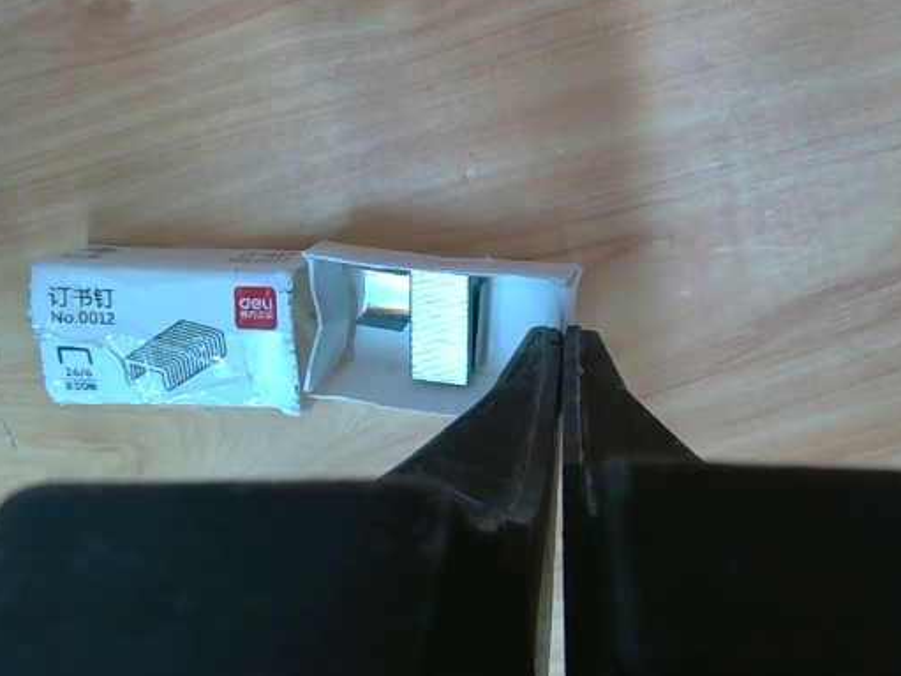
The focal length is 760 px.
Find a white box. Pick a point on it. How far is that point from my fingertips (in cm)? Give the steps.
Where the fingertips would meet: at (529, 350), depth ≈ 14.9 cm
White box: at (170, 325), depth ≈ 14.8 cm
Ahead = object depth - fingertip depth = 14.8 - 14.9 = -0.1 cm
Right of the fingertips ≈ -7.1 cm
Down from the fingertips ≈ -0.5 cm
Straight-line distance = √(ahead² + right² + down²) = √((-0.1)² + (-7.1)² + (-0.5)²) = 7.1 cm
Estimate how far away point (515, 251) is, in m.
0.161
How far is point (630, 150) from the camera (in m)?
0.153
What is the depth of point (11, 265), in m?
0.167
